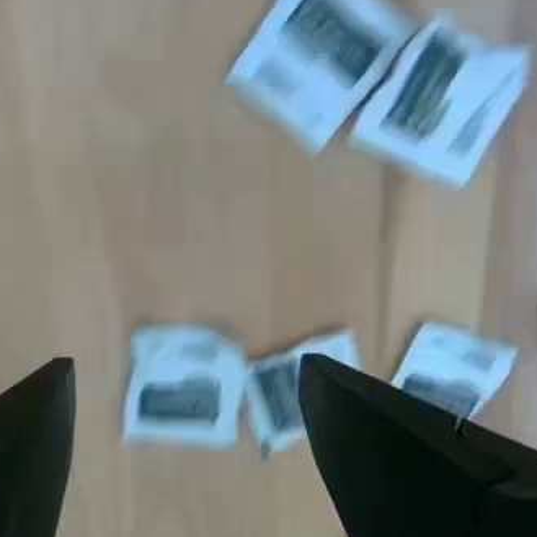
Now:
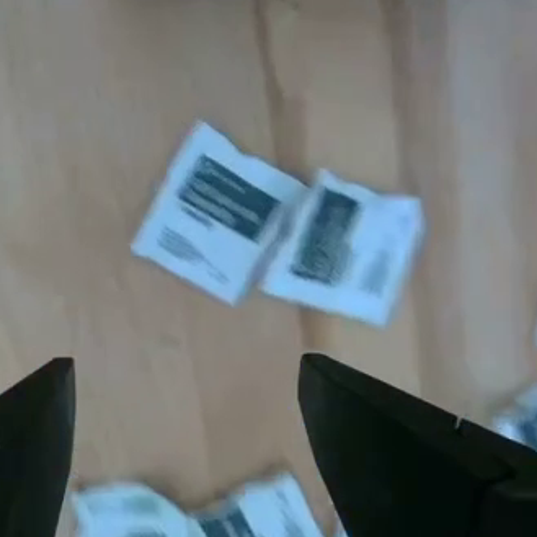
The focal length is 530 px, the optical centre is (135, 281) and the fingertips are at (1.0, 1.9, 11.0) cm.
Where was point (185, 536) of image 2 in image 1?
[240, 385]
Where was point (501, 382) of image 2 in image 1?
out of view
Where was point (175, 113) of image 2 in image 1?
out of view
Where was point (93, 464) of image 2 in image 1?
[157, 308]
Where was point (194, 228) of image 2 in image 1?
[298, 59]
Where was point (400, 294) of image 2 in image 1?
[485, 157]
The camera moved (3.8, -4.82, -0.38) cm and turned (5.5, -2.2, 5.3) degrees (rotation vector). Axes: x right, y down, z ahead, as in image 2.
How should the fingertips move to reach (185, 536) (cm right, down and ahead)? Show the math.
Same point in image 1: (240, 385)
Lens distortion: small
With the camera's turn undone = (240, 385) rotated by (-5.5, 2.2, -5.3) degrees = (276, 429)
Disparity in y = 429 − 536 = -107 px
Pixels from centre = 429 − 281 = 148 px
Depth = (focal length × move down − pixels from centre × move ahead) / disparity = (530 × (-4.82) − 148 × (-0.38)) / (-107) = (-2554.6 − (-56.24)) / (-107) = -2498.36 / (-107) = 23.3 cm
Right of the camera = (x − centre x) × depth / focal length = (185 − 135) × 23.3 / 530 = 2.2 cm
Down from the camera = (y − centre y) × depth / focal length = (536 − 281) × 23.3 / 530 = 11.2 cm
From the fingertips = (right, down, depth) − fingertips = (2.2, 11.2, 23.3) − (1.0, 1.9, 11.0) = (1.2, 9.3, 12.3) cm
Between the fingers? no
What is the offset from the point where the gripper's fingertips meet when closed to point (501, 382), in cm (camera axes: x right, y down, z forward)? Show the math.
Same point in image 1: out of view, so can't triangulate
Estimated depth ≈ 22.3 cm
Right of the camera ≈ 15.6 cm
Down from the camera ≈ 4.3 cm
From the fingertips = (right, down, depth) − fingertips = (15.6, 4.3, 22.3) − (1.0, 1.9, 11.0) = (14.6, 2.4, 11.3) cm
Between the fingers? no
